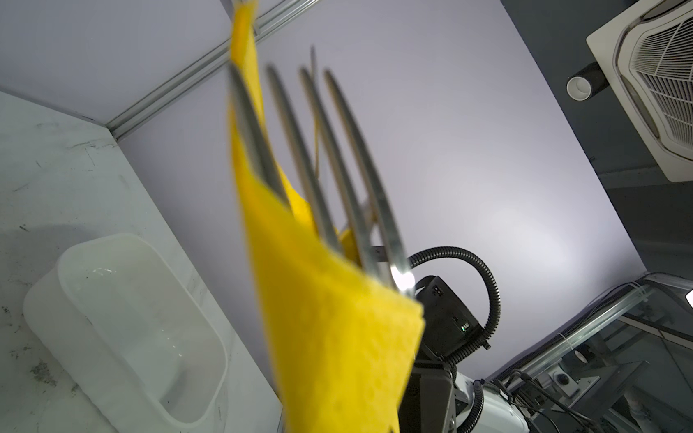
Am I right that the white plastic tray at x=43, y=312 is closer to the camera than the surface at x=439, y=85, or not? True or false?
True.
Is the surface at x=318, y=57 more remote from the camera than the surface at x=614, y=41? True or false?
False.
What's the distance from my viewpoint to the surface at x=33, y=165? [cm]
The camera is 38.8 cm from the surface at x=33, y=165.
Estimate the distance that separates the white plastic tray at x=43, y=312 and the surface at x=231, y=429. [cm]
Straight line: 32.2 cm.
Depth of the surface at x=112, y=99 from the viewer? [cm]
Roughly 58.5 cm.
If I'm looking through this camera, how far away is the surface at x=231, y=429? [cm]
The surface at x=231, y=429 sits about 45.9 cm away.
